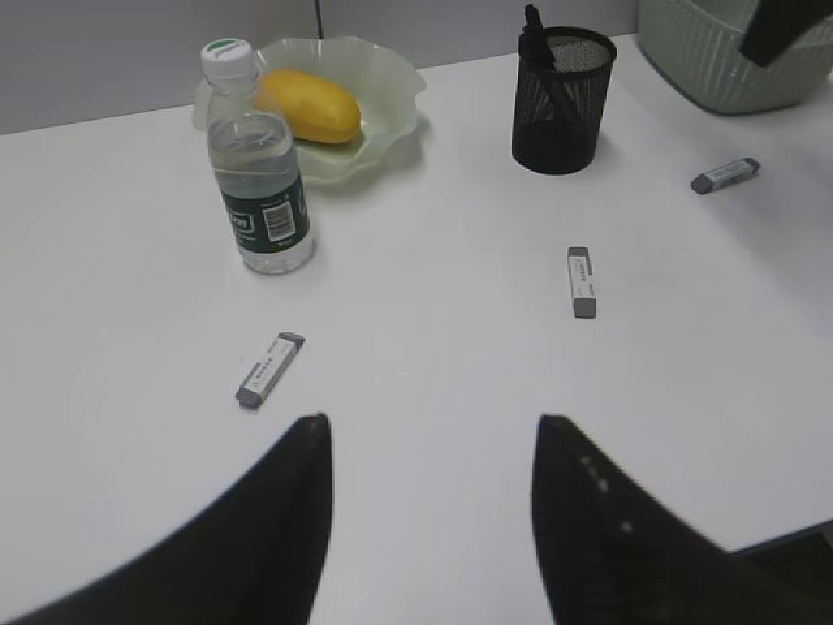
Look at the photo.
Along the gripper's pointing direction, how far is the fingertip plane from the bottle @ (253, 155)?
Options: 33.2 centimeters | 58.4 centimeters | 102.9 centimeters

33.2 centimeters

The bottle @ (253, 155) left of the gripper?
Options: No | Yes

Yes

